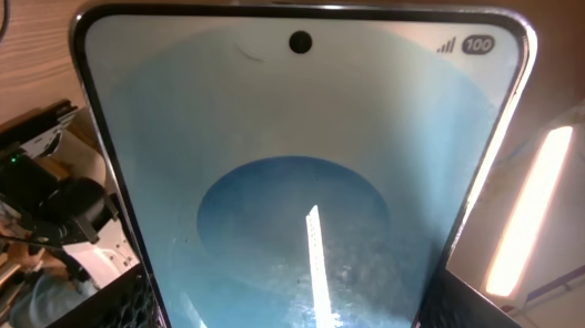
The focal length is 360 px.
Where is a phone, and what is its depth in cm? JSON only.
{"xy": [303, 113], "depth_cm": 6.2}
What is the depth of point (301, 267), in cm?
8.1
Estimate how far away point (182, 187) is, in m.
0.070
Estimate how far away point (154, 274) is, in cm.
8.5
